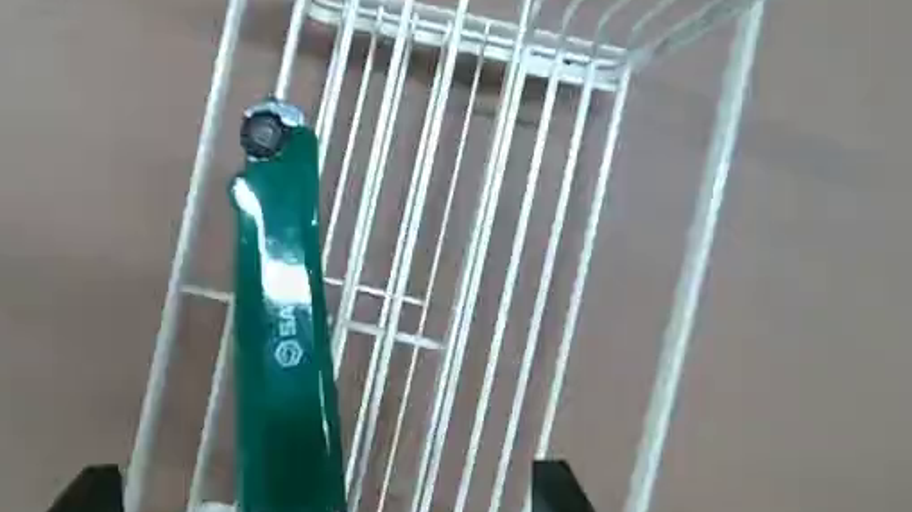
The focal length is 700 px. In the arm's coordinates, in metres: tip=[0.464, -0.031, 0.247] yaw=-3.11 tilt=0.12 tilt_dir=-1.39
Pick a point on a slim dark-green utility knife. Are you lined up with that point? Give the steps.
Slim dark-green utility knife: at (291, 478)
Spot straight below the gripper: (365, 320)
Gap right in the picture ≈ -0.019 m
Gap up in the picture ≈ -0.027 m
Picture right, in the arm's axes = (cos(yaw), sin(yaw)) = (cos(-3.11), sin(-3.11)) = (-1.000, -0.032)
Picture up, in the arm's axes = (-sin(yaw), cos(yaw)) = (0.032, -1.000)
Move = gap right * picture right + gap up * picture up = -0.019 * (-1.000, -0.032) + (-0.027) * (0.032, -1.000) = (0.018, 0.028) m
Target = tip + move = (0.464, -0.031) + (0.018, 0.028) = (0.482, -0.003) m
Length of the move = sqrt(0.018^2 + 0.028^2) = 0.033 m
Lined up (within 0.02 m)? 0.033 >= 0.02, so no
